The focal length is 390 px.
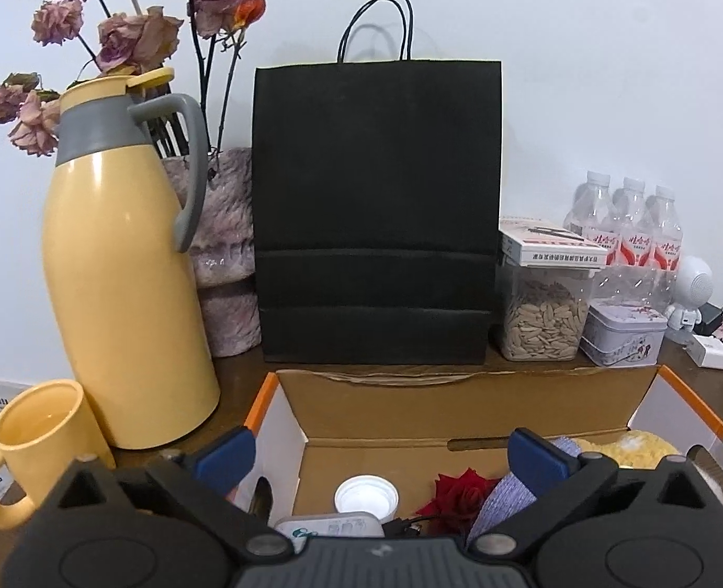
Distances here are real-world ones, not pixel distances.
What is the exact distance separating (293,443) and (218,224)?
0.24m

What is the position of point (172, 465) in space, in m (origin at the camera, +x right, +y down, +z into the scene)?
(-0.048, 0.042, 0.083)

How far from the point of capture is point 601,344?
0.39 m

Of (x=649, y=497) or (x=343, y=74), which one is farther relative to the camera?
(x=343, y=74)

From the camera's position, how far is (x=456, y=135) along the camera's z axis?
0.35 meters

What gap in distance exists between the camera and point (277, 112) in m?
0.36

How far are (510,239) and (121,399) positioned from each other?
37.6cm

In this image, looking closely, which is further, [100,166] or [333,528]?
[100,166]

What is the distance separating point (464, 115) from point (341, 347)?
275mm

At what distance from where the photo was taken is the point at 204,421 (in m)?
0.32

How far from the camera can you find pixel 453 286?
39.4cm

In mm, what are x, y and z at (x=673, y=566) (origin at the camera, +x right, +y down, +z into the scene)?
(51, 42, 35)

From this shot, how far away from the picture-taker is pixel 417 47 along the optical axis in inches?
16.33

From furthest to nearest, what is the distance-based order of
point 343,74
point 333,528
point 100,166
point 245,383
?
point 245,383
point 343,74
point 100,166
point 333,528

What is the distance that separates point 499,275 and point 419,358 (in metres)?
0.13

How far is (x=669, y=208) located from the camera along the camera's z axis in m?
0.42

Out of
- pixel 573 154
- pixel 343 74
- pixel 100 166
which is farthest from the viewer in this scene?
pixel 573 154

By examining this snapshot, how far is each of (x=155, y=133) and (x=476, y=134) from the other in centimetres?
29.2

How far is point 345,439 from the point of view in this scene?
11.52 inches

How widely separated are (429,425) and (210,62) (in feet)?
1.25

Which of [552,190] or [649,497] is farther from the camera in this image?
[552,190]

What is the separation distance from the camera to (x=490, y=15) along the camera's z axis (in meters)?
0.39

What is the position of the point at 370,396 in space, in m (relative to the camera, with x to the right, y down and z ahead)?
(0.006, 0.074, 0.278)
